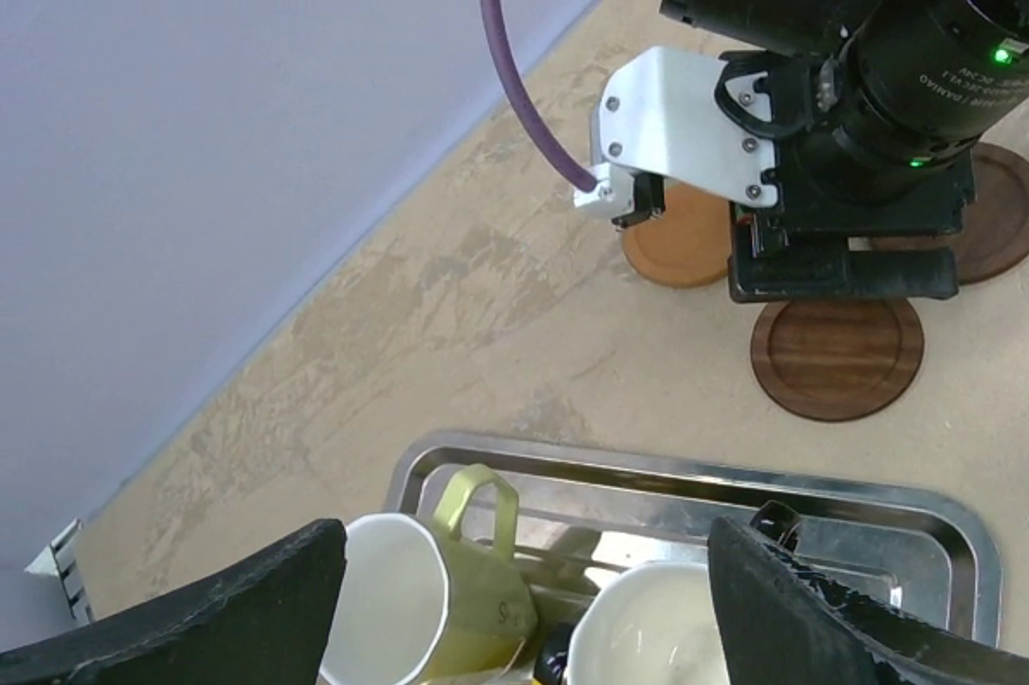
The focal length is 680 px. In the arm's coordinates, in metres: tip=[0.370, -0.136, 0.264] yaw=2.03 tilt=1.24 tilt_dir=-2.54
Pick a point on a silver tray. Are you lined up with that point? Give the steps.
Silver tray: pixel (606, 511)
Where the gripper would land if lowered vertically: (720, 625)
Offset right in the picture ≈ -0.060 m
Offset up in the picture ≈ 0.068 m
Picture right, in the arm's axes = (cos(yaw), sin(yaw)) = (cos(2.03), sin(2.03)) = (-0.443, 0.896)
Picture up, in the arm's axes = (-sin(yaw), cos(yaw)) = (-0.896, -0.443)
Move = offset right * picture right + offset up * picture up = -0.060 * (-0.443, 0.896) + 0.068 * (-0.896, -0.443) = (-0.034, -0.084) m
New position = tip + move = (0.370, -0.136) + (-0.034, -0.084) = (0.336, -0.220) m
Length of the move = sqrt((-0.034)^2 + (-0.084)^2) = 0.091 m
Lined up (within 0.02 m)? 0.091 >= 0.02, so no
